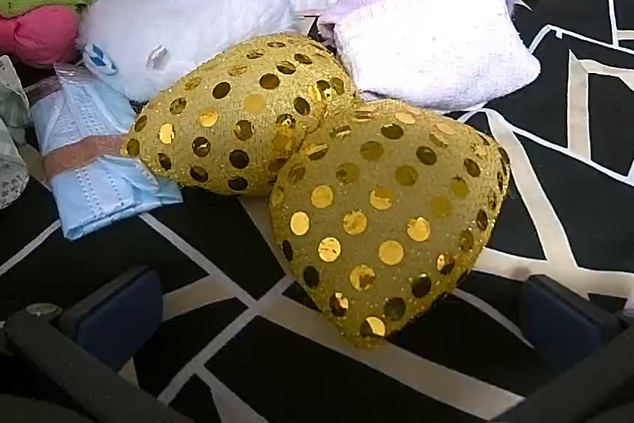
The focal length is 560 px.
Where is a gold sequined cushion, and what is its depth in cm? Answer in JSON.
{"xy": [383, 210], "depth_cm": 13.9}
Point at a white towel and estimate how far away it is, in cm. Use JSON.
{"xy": [441, 45], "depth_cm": 18.2}
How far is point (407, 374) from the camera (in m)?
0.14
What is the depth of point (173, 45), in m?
0.20
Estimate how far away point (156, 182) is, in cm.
16.9
